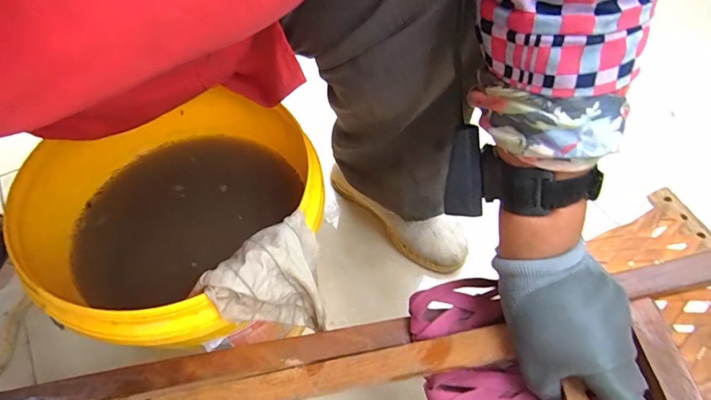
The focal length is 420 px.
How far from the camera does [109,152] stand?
0.452 metres

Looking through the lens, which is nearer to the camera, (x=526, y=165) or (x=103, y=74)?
(x=103, y=74)

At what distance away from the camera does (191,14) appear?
176 millimetres

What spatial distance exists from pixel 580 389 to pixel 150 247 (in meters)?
0.396

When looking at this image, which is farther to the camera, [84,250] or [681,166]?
[681,166]

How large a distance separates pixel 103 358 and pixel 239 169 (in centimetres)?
31.4

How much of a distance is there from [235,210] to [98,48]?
0.938 feet

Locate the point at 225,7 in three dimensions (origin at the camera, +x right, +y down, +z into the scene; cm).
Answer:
(-5.5, -8.2, 18.1)

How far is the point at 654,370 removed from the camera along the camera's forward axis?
0.333m

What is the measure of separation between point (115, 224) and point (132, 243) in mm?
35

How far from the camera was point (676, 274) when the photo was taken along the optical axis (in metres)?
0.355

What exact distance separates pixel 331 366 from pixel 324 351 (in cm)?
1.4

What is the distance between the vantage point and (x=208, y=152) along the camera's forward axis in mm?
498

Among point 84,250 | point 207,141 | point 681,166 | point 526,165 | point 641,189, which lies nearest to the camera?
point 526,165

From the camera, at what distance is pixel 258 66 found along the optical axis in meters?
0.383

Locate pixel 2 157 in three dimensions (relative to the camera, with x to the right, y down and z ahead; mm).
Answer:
(-580, -71, 697)

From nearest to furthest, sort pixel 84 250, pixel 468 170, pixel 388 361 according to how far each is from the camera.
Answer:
pixel 468 170 → pixel 388 361 → pixel 84 250

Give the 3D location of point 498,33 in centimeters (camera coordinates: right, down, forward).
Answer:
(8.4, -9.8, 24.9)

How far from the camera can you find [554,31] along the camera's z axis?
0.229 meters

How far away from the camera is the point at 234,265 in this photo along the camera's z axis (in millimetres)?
313

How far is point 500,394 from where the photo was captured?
1.120ft

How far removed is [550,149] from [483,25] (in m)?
0.086

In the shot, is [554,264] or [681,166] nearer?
[554,264]
